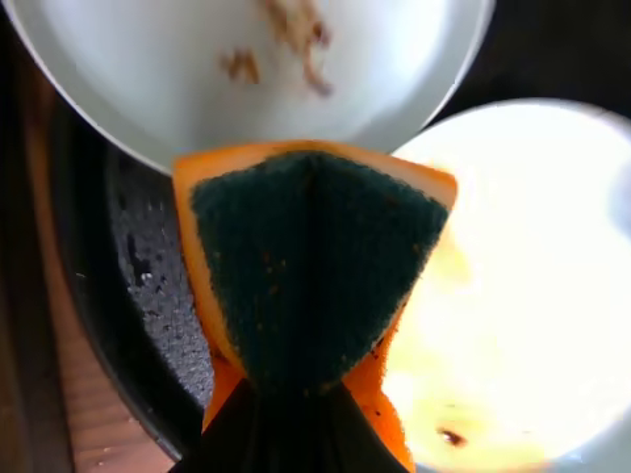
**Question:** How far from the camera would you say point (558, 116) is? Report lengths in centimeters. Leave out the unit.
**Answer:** 20.2

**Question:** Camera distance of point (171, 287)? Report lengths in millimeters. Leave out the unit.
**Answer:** 188

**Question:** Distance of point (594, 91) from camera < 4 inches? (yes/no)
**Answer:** no

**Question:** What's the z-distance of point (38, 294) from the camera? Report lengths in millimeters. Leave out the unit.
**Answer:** 182

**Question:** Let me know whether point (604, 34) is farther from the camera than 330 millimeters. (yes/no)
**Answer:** no

